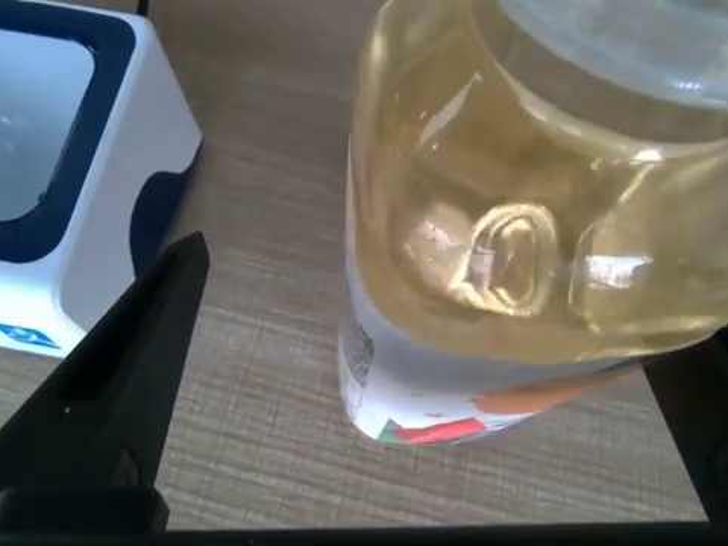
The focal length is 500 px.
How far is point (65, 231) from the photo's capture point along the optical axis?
14.3 cm

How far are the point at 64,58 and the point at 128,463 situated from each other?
0.14 metres

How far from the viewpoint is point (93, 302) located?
0.15m

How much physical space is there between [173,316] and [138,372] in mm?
17

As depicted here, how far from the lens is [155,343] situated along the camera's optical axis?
0.295 ft

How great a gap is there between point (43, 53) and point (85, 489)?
6.12 inches

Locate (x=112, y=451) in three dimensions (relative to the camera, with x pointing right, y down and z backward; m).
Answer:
(-0.038, 0.027, -0.074)

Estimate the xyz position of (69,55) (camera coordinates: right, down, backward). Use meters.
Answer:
(-0.099, -0.073, -0.161)

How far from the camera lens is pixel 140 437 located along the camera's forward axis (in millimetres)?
82

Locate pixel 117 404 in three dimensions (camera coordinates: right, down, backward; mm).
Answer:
(-39, 21, -76)

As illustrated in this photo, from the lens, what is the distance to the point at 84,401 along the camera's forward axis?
0.08m

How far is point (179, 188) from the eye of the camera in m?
0.20

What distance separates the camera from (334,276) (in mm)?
208

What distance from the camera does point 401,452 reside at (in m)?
0.18

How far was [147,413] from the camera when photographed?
8.6 centimetres

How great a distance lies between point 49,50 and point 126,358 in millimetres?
134
